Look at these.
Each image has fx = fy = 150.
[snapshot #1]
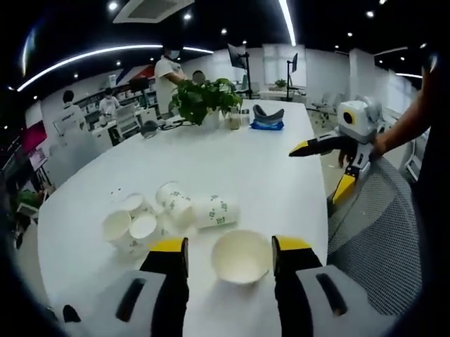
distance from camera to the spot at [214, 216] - 10 inches.
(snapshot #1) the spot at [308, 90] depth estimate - 171 inches.
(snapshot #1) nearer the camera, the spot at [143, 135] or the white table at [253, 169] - The white table at [253, 169].
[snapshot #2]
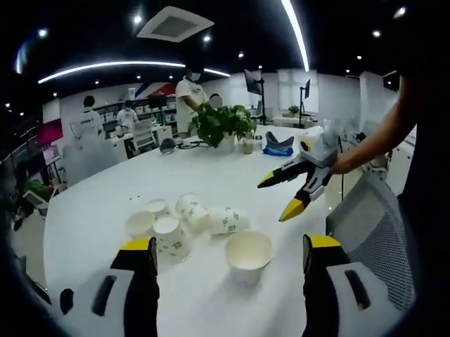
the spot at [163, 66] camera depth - 157 inches.
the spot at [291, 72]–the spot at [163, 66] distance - 188 inches.
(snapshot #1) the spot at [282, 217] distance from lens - 11 inches.
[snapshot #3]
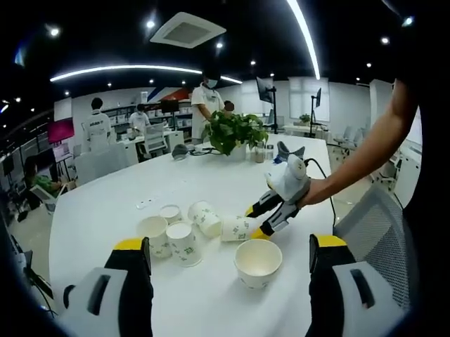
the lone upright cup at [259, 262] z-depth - 8 inches.
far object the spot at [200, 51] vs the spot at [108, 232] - The spot at [200, 51].
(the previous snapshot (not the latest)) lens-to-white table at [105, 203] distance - 17 inches.
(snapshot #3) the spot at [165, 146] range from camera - 117 inches.
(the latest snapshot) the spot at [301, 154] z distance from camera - 30 inches.
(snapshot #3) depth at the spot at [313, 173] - 27 inches.
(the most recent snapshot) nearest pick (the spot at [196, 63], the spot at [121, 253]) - The spot at [121, 253].
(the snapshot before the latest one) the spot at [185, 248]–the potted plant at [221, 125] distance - 26 inches.
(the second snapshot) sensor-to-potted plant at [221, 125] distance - 30 inches.
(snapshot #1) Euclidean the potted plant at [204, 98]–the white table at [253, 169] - 18 inches.
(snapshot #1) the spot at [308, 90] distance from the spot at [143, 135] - 220 inches.
